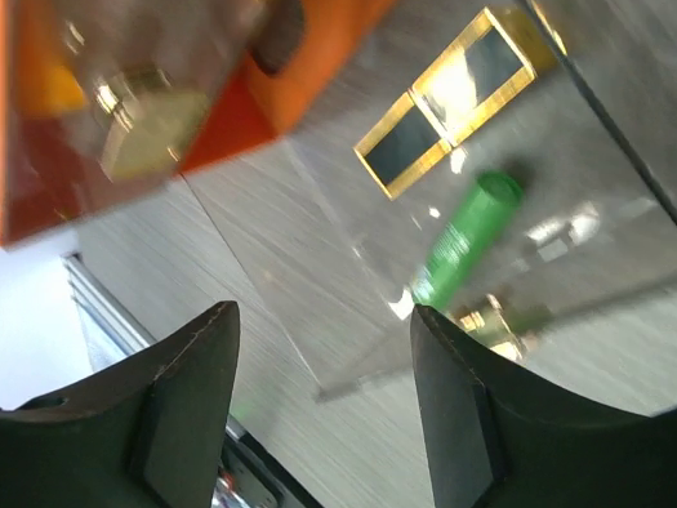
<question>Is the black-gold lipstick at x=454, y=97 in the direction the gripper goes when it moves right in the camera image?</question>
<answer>yes</answer>
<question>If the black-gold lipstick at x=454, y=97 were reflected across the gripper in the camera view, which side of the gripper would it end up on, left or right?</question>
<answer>left</answer>
